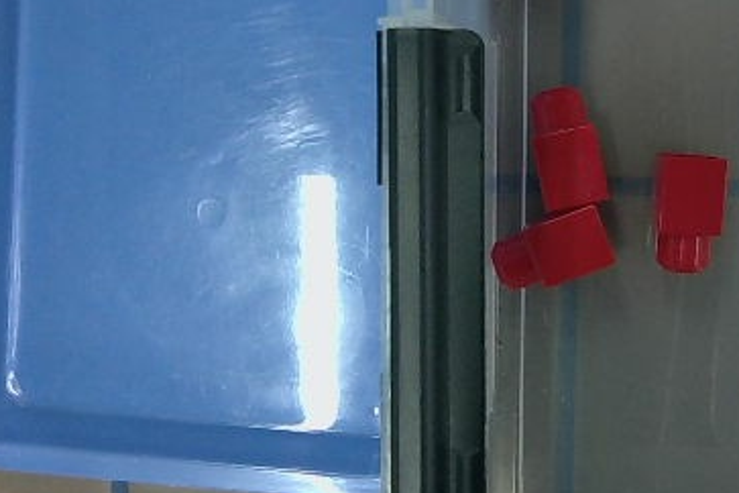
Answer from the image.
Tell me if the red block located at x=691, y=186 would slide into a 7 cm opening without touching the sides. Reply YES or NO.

YES

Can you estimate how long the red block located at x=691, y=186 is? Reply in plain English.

The maximum extent of the red block located at x=691, y=186 is roughly 5.6 cm.

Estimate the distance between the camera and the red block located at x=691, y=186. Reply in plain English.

The scene depth at the red block located at x=691, y=186 is 45.1 cm.

